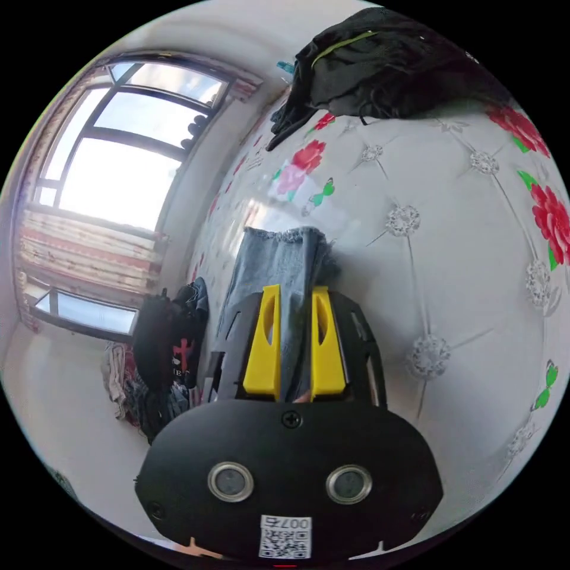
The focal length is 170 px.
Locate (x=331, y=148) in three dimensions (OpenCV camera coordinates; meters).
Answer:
(0.116, -0.333, 0.296)

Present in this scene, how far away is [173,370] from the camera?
27.46 inches

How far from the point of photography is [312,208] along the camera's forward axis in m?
0.305

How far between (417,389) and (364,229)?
0.208 metres

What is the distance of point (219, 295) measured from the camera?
0.638 meters

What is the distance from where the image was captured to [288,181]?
0.410 meters

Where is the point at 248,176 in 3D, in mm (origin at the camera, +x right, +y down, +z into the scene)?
(-182, -631, 778)

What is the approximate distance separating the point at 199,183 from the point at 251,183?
143.5 cm

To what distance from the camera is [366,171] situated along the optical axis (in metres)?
0.218

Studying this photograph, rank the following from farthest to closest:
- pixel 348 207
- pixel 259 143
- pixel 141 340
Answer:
1. pixel 259 143
2. pixel 141 340
3. pixel 348 207

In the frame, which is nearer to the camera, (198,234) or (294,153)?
(294,153)

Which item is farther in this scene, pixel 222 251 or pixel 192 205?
pixel 192 205

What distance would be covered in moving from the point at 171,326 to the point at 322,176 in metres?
0.811

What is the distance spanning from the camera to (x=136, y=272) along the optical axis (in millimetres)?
1643

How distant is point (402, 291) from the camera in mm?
157

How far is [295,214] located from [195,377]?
89.9cm

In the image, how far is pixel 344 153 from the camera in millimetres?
262

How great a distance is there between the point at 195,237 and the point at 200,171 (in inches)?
31.87

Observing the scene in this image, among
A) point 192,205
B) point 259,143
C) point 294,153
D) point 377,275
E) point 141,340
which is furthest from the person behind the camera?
point 192,205

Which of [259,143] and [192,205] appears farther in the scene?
[192,205]

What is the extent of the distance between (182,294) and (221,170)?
1641mm

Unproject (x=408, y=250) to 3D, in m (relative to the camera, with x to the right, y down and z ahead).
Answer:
(0.146, -0.047, 0.157)

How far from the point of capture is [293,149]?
446 mm
